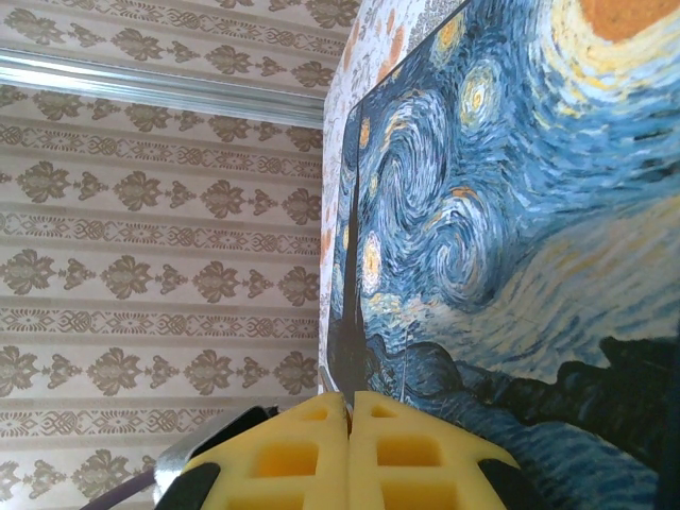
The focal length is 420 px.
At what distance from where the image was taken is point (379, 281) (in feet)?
0.454

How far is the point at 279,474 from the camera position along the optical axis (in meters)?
0.074

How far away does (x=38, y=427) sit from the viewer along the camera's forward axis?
571 millimetres

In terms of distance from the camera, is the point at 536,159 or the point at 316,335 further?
the point at 316,335

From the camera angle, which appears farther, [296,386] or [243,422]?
[296,386]

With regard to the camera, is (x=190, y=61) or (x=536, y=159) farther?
(x=190, y=61)

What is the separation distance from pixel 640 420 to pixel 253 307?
660mm

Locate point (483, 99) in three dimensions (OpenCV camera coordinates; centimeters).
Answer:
(3.1, -3.4, 8.9)

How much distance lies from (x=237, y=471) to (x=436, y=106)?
3.79 inches

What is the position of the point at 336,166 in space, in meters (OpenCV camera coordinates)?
(-0.009, -0.120, 0.566)

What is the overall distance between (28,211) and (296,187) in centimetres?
41.8

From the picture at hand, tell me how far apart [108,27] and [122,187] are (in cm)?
23.3

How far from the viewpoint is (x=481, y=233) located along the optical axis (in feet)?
0.276

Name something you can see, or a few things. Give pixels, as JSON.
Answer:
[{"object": "key", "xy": [330, 380]}]

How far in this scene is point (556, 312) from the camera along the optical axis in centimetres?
6.0

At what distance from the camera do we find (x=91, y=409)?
59.1 cm

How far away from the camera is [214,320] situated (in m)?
0.659

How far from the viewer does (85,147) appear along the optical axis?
26.20 inches
